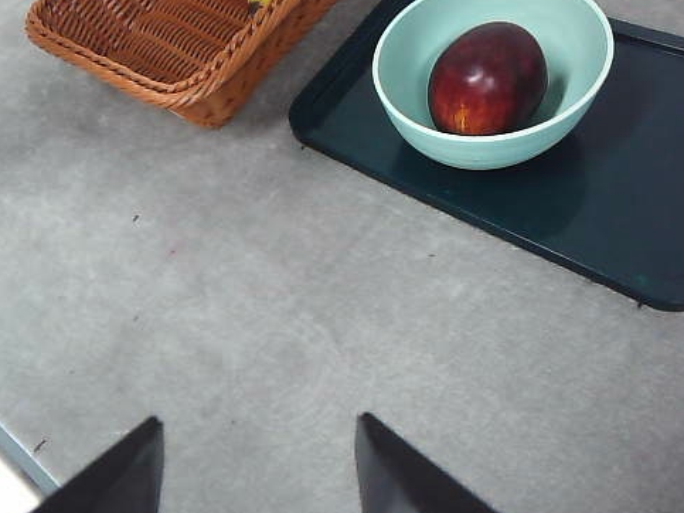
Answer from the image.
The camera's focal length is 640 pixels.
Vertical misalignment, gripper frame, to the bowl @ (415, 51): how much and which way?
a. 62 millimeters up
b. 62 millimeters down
a
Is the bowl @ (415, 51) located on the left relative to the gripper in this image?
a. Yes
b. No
b
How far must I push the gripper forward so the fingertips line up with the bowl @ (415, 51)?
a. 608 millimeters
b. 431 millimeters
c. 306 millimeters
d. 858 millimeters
c
